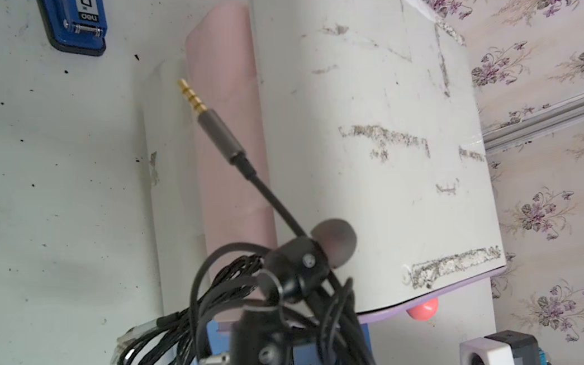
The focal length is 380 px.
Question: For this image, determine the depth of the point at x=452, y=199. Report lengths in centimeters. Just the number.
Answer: 23.3

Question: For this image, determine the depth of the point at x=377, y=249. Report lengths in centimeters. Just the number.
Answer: 17.6

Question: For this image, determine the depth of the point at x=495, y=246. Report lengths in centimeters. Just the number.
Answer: 26.6

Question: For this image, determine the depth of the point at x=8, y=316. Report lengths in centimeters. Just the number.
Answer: 27.8

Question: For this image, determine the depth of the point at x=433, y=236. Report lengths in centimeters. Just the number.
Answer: 20.7

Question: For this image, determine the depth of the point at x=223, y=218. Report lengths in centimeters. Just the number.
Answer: 25.0

